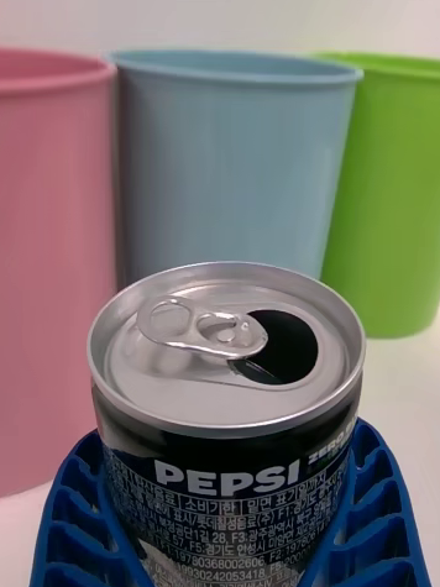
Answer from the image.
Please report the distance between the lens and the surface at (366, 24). 44.5 centimetres
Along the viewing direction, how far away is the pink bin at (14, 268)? 22.0 centimetres
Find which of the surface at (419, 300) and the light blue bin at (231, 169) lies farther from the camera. the surface at (419, 300)
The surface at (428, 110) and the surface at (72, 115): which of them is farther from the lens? the surface at (428, 110)
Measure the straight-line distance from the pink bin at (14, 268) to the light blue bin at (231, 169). 12.4 centimetres
